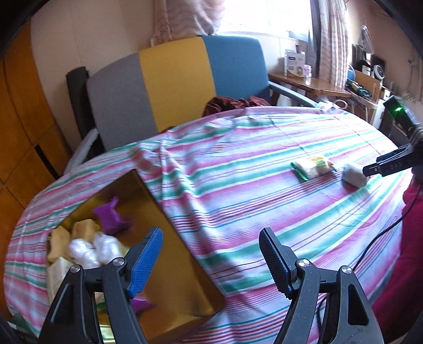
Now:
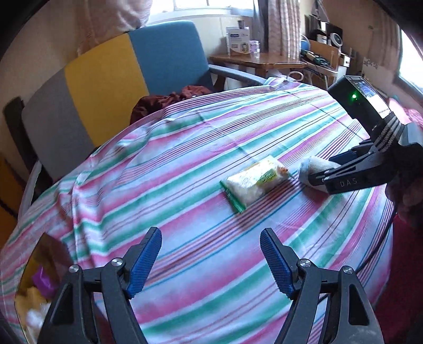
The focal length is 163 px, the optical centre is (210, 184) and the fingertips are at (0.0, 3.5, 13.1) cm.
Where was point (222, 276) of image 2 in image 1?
[293, 216]
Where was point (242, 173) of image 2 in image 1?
[306, 160]
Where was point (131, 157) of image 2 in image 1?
[220, 136]
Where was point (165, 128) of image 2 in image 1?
[247, 122]
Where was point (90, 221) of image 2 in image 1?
[182, 172]
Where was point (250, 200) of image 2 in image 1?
[311, 176]
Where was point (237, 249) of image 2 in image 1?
[303, 202]
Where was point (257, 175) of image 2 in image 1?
[315, 162]
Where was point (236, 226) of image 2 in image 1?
[302, 190]
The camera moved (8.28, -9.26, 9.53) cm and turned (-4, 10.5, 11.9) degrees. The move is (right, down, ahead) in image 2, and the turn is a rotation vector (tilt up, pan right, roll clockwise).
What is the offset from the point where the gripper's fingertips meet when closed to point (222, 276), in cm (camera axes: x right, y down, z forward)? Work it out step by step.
Same point in image 1: (293, 216)
Lens distortion: too large to triangulate
Depth by eye ≈ 16.3 cm
Right of the camera ≈ 1.4 cm
Down from the camera ≈ 10.3 cm
Offset = (right, down, depth) - fingertips = (1.4, 10.3, 16.3) - (0.0, 3.5, 13.1) = (1.4, 6.8, 3.2) cm
Would the fingertips close on that exact spot? no
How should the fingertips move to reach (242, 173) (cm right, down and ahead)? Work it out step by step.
Same point in image 1: (306, 160)
Lens distortion: too large to triangulate
Depth by eye ≈ 22.6 cm
Right of the camera ≈ 4.6 cm
Down from the camera ≈ -1.6 cm
Offset = (right, down, depth) - fingertips = (4.6, -1.6, 22.6) - (0.0, 3.5, 13.1) = (4.6, -5.1, 9.5) cm
Would the fingertips close on that exact spot? no
